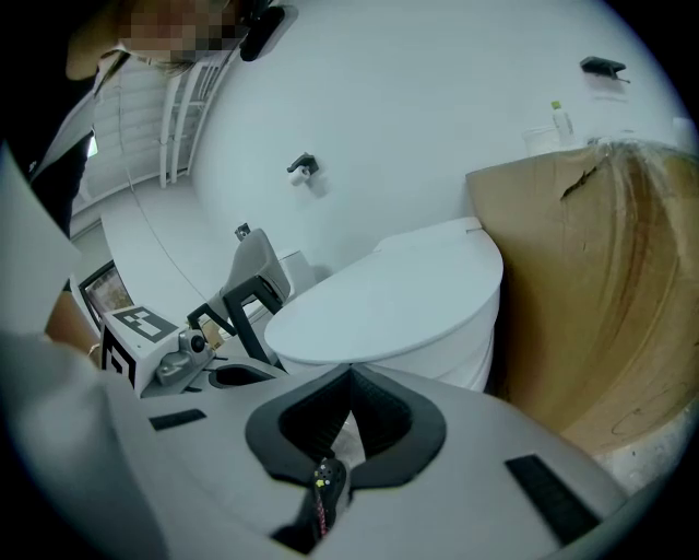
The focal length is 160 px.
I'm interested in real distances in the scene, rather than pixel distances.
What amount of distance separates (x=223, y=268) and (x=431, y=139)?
2817 mm

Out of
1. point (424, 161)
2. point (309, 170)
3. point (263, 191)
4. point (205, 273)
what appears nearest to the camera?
point (424, 161)

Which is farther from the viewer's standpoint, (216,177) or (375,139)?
(216,177)

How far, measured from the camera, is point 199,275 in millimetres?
1852

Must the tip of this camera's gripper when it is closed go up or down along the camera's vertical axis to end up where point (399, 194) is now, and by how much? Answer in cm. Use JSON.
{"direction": "up", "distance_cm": 50.1}

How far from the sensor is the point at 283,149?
90.5 centimetres

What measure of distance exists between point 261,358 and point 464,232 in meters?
0.65

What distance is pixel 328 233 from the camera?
1.12 meters

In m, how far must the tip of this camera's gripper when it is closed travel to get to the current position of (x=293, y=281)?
1.05

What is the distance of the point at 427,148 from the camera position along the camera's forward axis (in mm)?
586

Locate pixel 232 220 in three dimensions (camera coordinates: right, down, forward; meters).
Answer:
(-1.419, -0.732, 1.644)

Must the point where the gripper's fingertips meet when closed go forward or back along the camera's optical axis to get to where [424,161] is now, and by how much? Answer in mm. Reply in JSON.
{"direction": "forward", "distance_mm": 519}

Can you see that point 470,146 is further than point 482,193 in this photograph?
Yes

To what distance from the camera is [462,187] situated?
1.985 feet

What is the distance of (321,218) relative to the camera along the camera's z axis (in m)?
1.07

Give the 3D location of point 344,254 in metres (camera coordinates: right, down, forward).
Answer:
(-0.048, -0.193, 1.143)

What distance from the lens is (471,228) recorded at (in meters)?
0.43

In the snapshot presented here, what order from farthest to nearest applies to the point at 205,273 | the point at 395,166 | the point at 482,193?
the point at 205,273
the point at 395,166
the point at 482,193

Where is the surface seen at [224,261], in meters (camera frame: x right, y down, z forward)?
(-1.938, -0.305, 2.146)

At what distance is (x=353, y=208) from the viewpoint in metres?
0.93

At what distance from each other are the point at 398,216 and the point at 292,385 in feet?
2.97

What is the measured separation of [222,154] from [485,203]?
218.9 centimetres

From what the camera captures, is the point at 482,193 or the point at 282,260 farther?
the point at 282,260

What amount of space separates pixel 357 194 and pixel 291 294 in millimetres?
746

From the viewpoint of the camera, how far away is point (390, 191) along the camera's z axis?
0.78 metres

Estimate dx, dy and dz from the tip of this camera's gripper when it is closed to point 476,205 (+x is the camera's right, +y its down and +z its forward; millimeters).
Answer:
(458, -330, 372)

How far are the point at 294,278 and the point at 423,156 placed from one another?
102.0cm
